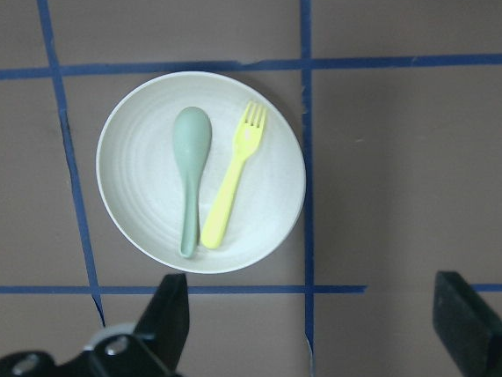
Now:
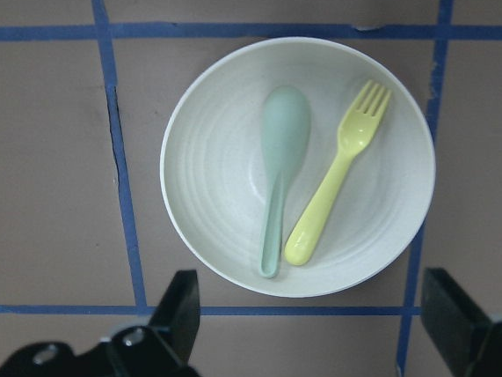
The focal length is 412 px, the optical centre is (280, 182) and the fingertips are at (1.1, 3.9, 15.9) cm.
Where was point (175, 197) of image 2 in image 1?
[111, 193]
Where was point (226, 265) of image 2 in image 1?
[155, 249]
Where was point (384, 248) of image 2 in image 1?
[276, 232]
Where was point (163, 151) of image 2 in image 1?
[98, 157]
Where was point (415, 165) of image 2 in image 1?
[294, 164]
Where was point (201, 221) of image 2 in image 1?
[135, 213]
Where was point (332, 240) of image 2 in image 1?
[240, 228]
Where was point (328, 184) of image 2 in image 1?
[228, 181]
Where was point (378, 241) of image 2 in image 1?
[273, 227]
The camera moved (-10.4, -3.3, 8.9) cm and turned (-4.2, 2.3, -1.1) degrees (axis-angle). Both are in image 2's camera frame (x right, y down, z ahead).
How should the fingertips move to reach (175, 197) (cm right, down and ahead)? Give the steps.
Match in image 1: (111, 193)
Lens distortion: small
Without the rotation = (111, 193) rotated by (4.2, -2.3, 1.1) degrees = (91, 159)
Shift in x = 91 − 175 = -84 px
Pixels from centre = 91 − 280 = -189 px
Depth = (focal length × move right − pixels from centre × move ahead) ÷ shift = (412 × (-10.4) − (-189) × 8.9) ÷ (-84) = (-4284.8 − (-1682.1)) ÷ (-84) = -2602.7 ÷ (-84) = 31.0 cm
Right of the camera = (x − centre x) × depth ÷ focal length = (175 − 280) × 31.0 ÷ 412 = -7.9 cm
Down from the camera = (y − centre y) × depth ÷ focal length = (197 − 182) × 31.0 ÷ 412 = 1.1 cm
From the fingertips = (right, down, depth) − fingertips = (-7.9, 1.1, 31.0) − (1.1, 3.9, 15.9) = (-9.0, -2.8, 15.1) cm
If I closed now, would that point be between the fingertips? no
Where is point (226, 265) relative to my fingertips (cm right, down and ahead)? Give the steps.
Match in image 1: (155, 249)
Lens distortion: small
Without the rotation = (155, 249) rotated by (4.2, -2.3, 1.1) degrees = (137, 216)
Shift in x = 137 − 226 = -89 px
Pixels from centre = 137 − 280 = -143 px
Depth = (focal length × move right − pixels from centre × move ahead) ÷ shift = (412 × (-10.4) − (-143) × 8.9) ÷ (-89) = (-4284.8 − (-1272.7)) ÷ (-89) = -3012.1 ÷ (-89) = 33.8 cm
Right of the camera = (x − centre x) × depth ÷ focal length = (226 − 280) × 33.8 ÷ 412 = -4.4 cm
Down from the camera = (y − centre y) × depth ÷ focal length = (265 − 182) × 33.8 ÷ 412 = 6.8 cm
From the fingertips = (right, down, depth) − fingertips = (-4.4, 6.8, 33.8) − (1.1, 3.9, 15.9) = (-5.5, 2.9, 17.9) cm
If I closed now, would that point be between the fingertips? no
